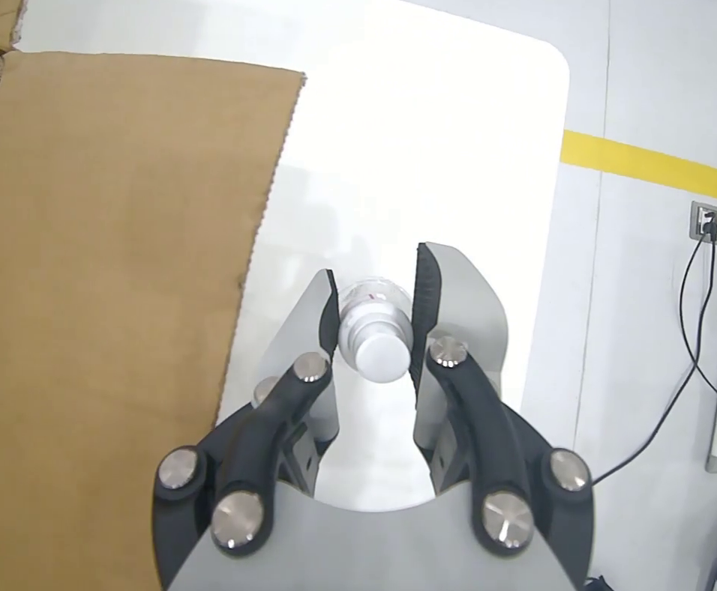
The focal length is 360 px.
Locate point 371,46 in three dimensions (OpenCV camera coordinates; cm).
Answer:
(0.8, -21.1, 28.8)

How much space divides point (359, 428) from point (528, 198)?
237 millimetres

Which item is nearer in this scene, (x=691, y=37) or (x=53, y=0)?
(x=53, y=0)

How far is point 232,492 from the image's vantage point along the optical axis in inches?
2.59

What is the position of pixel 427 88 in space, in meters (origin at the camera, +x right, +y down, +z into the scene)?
(0.057, -0.175, 0.291)

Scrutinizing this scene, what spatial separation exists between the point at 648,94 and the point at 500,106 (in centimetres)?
112.7

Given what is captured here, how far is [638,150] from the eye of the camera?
0.92 meters

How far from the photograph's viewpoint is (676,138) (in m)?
0.97

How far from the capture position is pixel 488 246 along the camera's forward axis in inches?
11.75

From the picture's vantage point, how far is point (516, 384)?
305 millimetres

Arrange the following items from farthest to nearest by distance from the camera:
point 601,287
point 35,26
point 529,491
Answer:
point 601,287 > point 35,26 > point 529,491

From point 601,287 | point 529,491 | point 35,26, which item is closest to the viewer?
point 529,491

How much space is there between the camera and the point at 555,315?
0.90m

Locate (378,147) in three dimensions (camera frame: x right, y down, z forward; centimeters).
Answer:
(1.4, -11.9, 29.1)

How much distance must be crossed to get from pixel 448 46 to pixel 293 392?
329 millimetres

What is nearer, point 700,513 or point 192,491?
point 192,491

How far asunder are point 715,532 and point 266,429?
1531 mm

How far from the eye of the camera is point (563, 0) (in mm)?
960

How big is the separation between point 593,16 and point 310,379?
146.7 centimetres

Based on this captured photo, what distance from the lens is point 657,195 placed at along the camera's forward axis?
0.92 meters

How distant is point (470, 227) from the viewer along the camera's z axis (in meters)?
0.30

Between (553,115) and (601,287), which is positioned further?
(601,287)

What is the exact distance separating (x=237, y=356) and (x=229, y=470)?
0.764 ft
